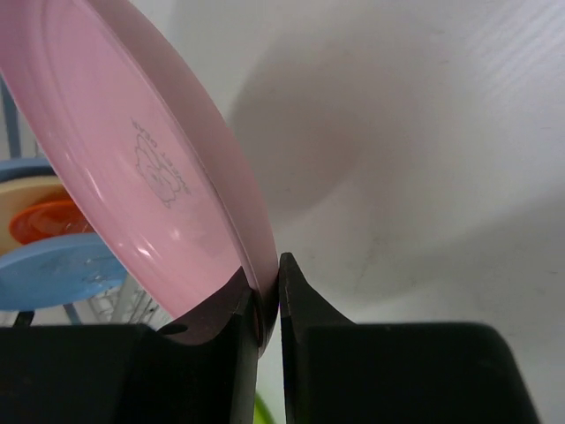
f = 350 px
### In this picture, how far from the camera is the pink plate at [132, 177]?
0.198 m

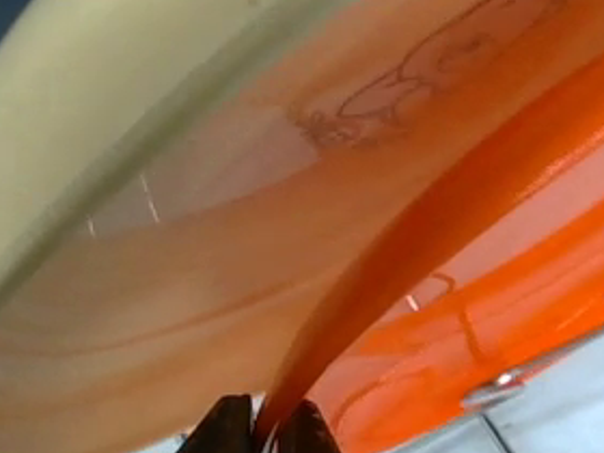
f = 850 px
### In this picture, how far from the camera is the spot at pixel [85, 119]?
0.062 m

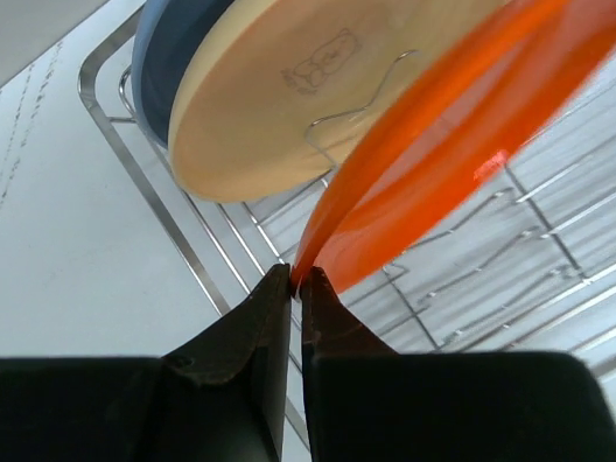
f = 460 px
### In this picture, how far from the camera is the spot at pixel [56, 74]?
0.409 m

